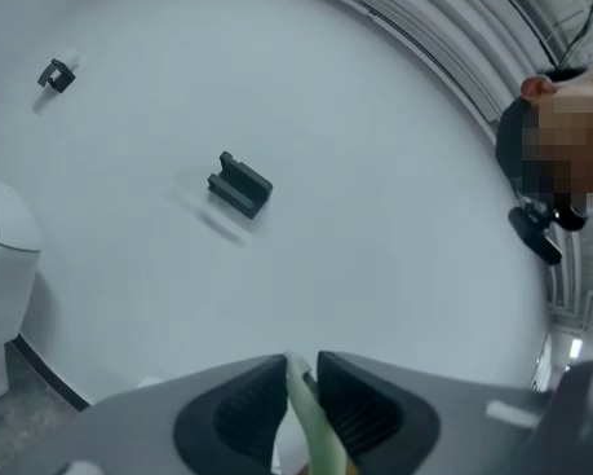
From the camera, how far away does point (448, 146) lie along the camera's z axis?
0.91 meters

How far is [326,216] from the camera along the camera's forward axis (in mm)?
659

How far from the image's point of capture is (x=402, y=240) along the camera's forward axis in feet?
2.40

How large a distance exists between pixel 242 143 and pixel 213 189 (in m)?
0.19

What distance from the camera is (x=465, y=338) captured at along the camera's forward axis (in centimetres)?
80.2

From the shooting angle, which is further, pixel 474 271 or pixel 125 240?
pixel 474 271

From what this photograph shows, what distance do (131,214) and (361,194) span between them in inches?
30.82

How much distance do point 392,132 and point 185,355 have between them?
1.18 meters

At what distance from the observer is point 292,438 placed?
20.60 inches

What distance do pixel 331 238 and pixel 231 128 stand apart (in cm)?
50.8

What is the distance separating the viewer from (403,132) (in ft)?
2.66

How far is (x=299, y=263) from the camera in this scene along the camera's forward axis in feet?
2.02

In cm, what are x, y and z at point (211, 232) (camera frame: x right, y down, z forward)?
(-25.8, -1.9, 56.3)

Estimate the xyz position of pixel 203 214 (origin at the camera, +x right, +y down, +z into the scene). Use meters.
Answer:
(-0.283, -0.075, 0.563)

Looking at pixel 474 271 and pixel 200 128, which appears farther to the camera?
pixel 474 271

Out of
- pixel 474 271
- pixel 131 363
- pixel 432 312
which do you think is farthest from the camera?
pixel 474 271

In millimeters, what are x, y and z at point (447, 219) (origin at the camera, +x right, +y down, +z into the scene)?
(743, -104, 825)

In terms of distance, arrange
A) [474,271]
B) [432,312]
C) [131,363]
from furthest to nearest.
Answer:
[474,271] > [432,312] > [131,363]

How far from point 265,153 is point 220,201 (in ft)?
0.72

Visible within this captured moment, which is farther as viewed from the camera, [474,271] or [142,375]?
[474,271]

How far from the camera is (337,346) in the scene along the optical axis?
2.020ft

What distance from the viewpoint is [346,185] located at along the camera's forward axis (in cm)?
69.2

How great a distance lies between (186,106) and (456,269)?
1.37 meters
